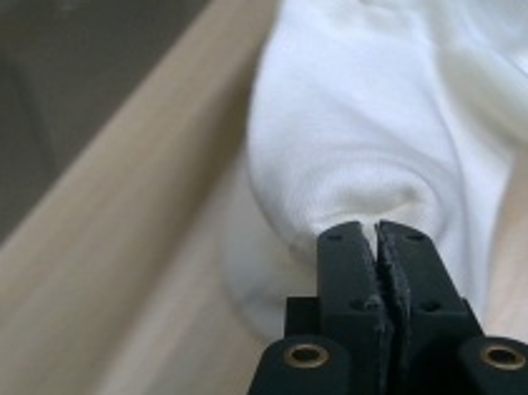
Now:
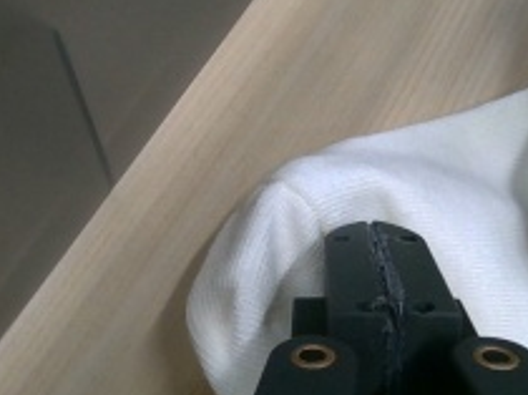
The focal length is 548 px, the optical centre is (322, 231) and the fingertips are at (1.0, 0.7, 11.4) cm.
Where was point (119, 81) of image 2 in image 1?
[65, 99]
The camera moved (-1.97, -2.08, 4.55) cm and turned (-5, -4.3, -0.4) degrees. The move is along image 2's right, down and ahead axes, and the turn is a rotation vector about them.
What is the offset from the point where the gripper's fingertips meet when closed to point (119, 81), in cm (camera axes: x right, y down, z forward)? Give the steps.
Same point in image 1: (65, 99)
Lens distortion: small
With the camera's turn undone = (65, 99) rotated by (5, 4.3, 0.4) degrees = (109, 51)
Parallax in y = 51 - 81 = -30 px
Pixels from centre = 51 - 231 = -180 px
Depth = (focal length * move down - pixels from centre * move ahead) / parallax = (548 * (-2.08) - (-180) * 4.55) / (-30) = (-1139.84 - (-819)) / (-30) = -320.84 / (-30) = 10.7 cm
Right of the camera = (x - centre x) * depth / focal length = (119 - 322) * 10.7 / 548 = -4.0 cm
Down from the camera = (y - centre y) * depth / focal length = (81 - 231) * 10.7 / 548 = -2.9 cm
From the fingertips = (right, down, depth) - fingertips = (-4.0, -2.9, 10.7) - (1.0, 0.7, 11.4) = (-5.0, -3.6, -0.7) cm
Between the fingers? no
